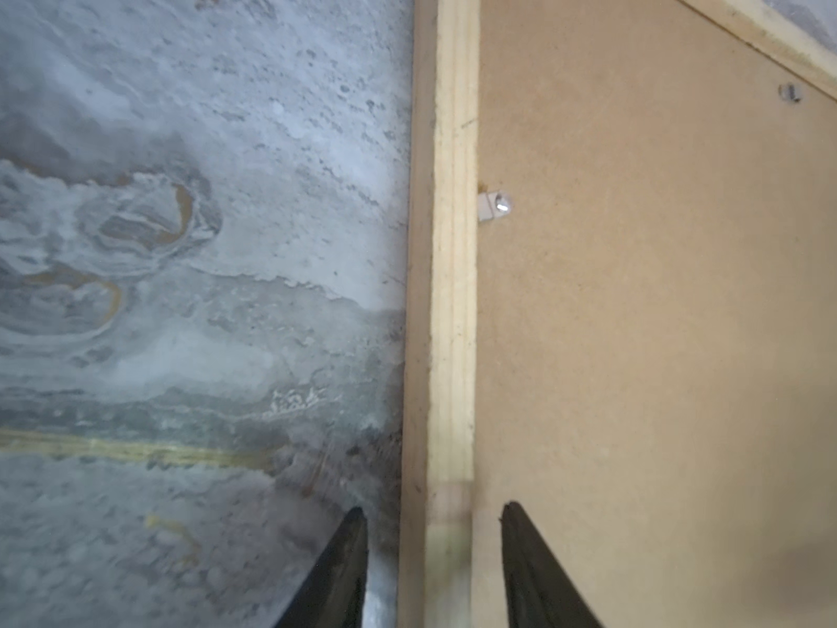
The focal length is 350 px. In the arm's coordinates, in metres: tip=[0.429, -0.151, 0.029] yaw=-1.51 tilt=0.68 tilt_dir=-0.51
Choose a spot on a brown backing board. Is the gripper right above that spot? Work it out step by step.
Brown backing board: pixel (676, 326)
Spot straight below the gripper: (431, 525)
Offset right in the picture: about 0.116 m
Offset up in the picture: about 0.053 m
Picture right, in the arm's axes = (cos(yaw), sin(yaw)) = (cos(-1.51), sin(-1.51)) = (0.061, -0.998)
Picture up, in the arm's axes = (-sin(yaw), cos(yaw)) = (0.998, 0.061)
Move = offset right * picture right + offset up * picture up = 0.116 * (0.061, -0.998) + 0.053 * (0.998, 0.061) = (0.060, -0.113) m
Target = tip + move = (0.429, -0.151) + (0.060, -0.113) = (0.489, -0.264) m
Distance to move = sqrt(0.060^2 + (-0.113)^2) = 0.128 m
Lined up (within 0.02 m)? 0.128 >= 0.02, so no
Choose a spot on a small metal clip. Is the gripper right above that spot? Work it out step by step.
Small metal clip: pixel (494, 205)
Spot straight below the gripper: (431, 525)
Offset right in the picture: about 0.025 m
Offset up in the picture: about 0.088 m
Picture right, in the arm's axes = (cos(yaw), sin(yaw)) = (cos(-1.51), sin(-1.51)) = (0.061, -0.998)
Picture up, in the arm's axes = (-sin(yaw), cos(yaw)) = (0.998, 0.061)
Move = offset right * picture right + offset up * picture up = 0.025 * (0.061, -0.998) + 0.088 * (0.998, 0.061) = (0.089, -0.020) m
Target = tip + move = (0.429, -0.151) + (0.089, -0.020) = (0.518, -0.171) m
Distance to move = sqrt(0.089^2 + (-0.020)^2) = 0.091 m
Lined up (within 0.02 m)? 0.091 >= 0.02, so no
